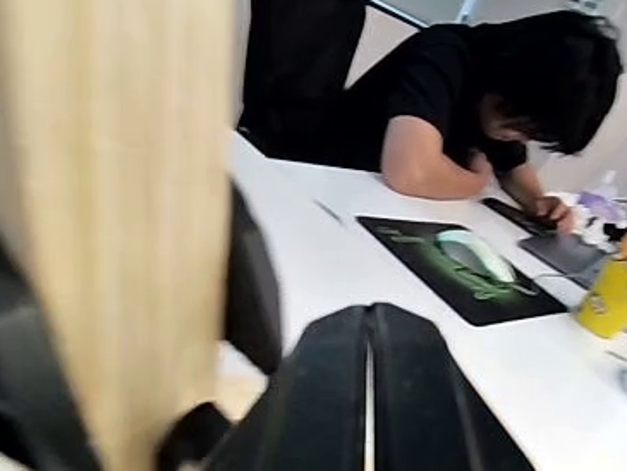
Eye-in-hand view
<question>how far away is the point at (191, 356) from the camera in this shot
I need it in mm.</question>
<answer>around 123 mm</answer>
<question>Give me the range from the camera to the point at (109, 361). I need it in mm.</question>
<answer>around 98 mm</answer>
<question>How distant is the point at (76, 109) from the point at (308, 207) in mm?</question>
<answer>around 562 mm</answer>
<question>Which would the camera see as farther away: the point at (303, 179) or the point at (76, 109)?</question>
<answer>the point at (303, 179)</answer>
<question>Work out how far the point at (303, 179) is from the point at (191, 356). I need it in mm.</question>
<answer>around 614 mm</answer>
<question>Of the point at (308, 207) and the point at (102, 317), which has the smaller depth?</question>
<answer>the point at (102, 317)</answer>
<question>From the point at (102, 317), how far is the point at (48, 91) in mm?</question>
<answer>around 38 mm</answer>
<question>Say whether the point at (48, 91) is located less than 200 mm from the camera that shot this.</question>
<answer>yes</answer>
